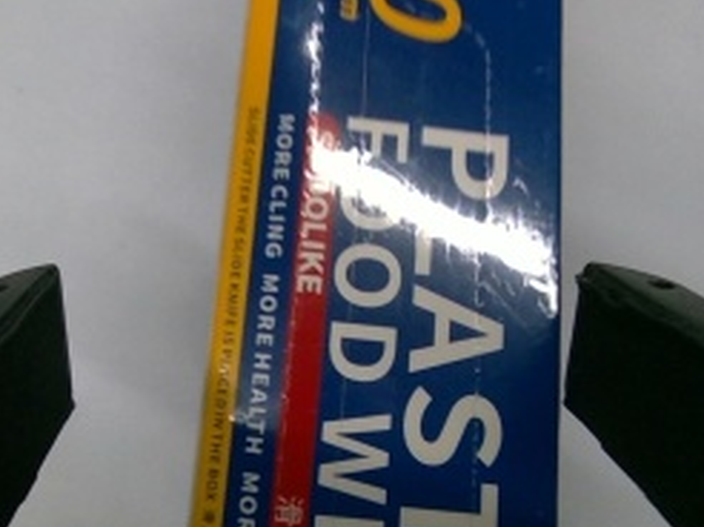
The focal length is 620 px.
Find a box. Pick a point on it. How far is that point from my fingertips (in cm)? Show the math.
Where the fingertips would meet: at (311, 285), depth ≈ 11.2 cm
Box: at (379, 456), depth ≈ 8.7 cm
Ahead = object depth - fingertip depth = 8.7 - 11.2 = -2.5 cm
Right of the fingertips ≈ 0.8 cm
Down from the fingertips ≈ 2.3 cm
Total distance = √(ahead² + right² + down²) = √((-2.5)² + 0.8² + 2.3²) = 3.5 cm
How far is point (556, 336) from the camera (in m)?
0.091
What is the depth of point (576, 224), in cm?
15.1
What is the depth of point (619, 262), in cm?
15.0
